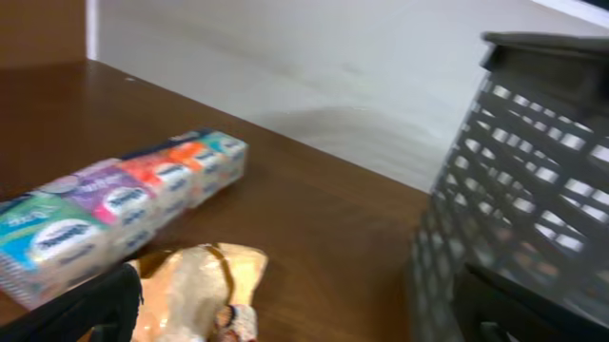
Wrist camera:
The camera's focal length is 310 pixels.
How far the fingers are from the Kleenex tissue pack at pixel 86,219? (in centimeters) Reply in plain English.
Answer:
The gap between the jaw tips and the Kleenex tissue pack at pixel 86,219 is about 21.0 cm.
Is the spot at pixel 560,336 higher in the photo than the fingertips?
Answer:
No.
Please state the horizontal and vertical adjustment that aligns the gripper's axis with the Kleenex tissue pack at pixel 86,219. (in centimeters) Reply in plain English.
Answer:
To line the gripper up with the Kleenex tissue pack at pixel 86,219 in its own frame, it should move 16.3 cm to the left and 6.1 cm down.
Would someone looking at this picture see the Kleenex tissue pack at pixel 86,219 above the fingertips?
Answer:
Yes.
